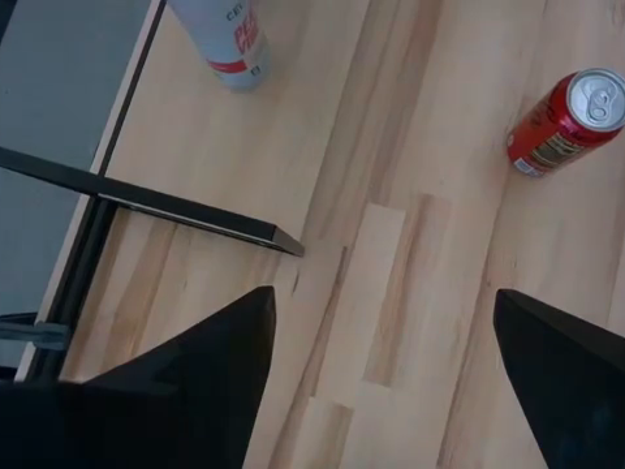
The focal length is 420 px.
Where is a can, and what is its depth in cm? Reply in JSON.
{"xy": [582, 112], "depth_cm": 33.3}
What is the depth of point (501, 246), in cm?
44.2
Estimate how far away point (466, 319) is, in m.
0.432
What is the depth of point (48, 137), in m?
1.298
